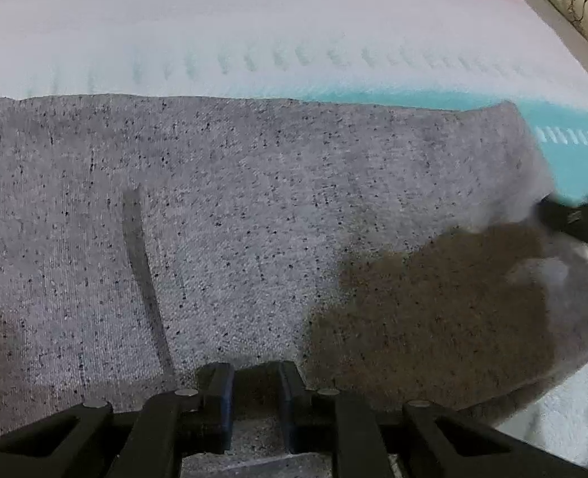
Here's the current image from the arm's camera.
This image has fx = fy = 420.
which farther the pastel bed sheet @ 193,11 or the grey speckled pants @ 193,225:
pastel bed sheet
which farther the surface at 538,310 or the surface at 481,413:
surface at 538,310
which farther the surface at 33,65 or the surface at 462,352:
surface at 33,65
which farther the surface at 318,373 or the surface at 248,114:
surface at 248,114
